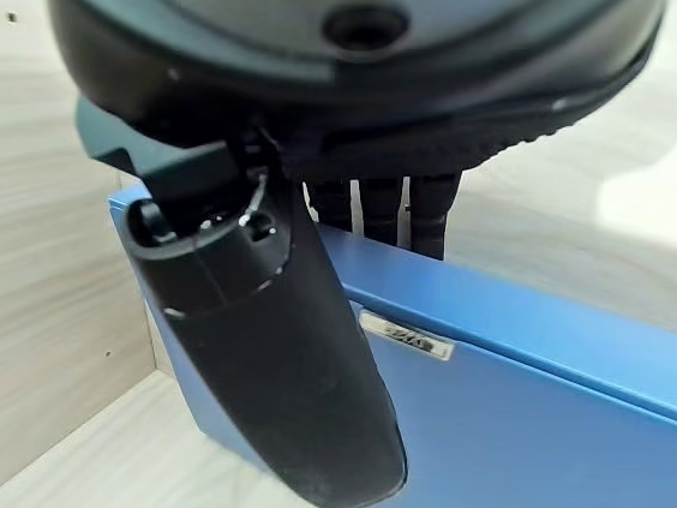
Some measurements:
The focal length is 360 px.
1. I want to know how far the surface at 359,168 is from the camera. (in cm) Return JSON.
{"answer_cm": 6.9}
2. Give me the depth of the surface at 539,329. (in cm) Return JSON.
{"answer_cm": 10.0}
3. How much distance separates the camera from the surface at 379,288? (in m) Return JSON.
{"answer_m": 0.109}
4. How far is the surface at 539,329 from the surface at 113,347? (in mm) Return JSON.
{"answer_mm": 333}
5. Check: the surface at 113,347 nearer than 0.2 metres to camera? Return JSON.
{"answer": false}
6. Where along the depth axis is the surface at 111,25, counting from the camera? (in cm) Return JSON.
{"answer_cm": 4.2}
